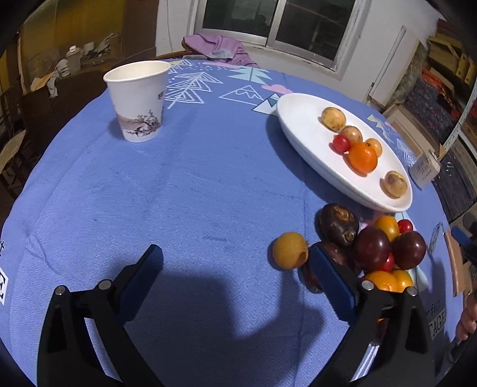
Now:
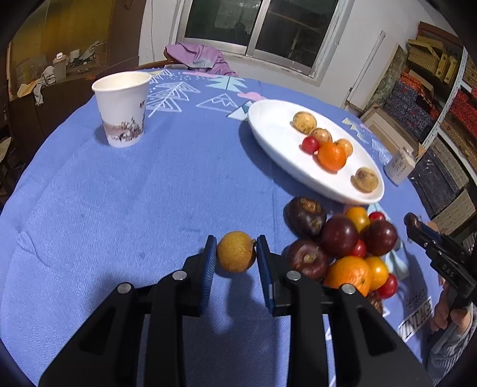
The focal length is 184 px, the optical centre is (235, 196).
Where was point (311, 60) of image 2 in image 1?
[332, 53]
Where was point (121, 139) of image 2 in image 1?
[137, 133]
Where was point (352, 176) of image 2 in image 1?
[381, 180]
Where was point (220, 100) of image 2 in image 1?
[244, 92]
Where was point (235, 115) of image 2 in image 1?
[261, 108]
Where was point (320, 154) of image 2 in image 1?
[352, 155]
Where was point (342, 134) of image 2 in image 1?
[370, 132]
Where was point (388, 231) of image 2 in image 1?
[417, 244]
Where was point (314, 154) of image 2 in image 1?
[345, 154]
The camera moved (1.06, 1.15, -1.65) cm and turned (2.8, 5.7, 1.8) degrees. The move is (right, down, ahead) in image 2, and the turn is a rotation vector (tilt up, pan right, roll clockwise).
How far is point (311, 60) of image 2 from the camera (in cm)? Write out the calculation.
In image 1: (332, 53)
Lens distortion: too large to triangulate
Depth by eye ≈ 108.8 cm
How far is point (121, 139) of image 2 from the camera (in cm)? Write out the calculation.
In image 1: (137, 133)
Lens distortion: too large to triangulate
Depth by eye ≈ 18.4 cm
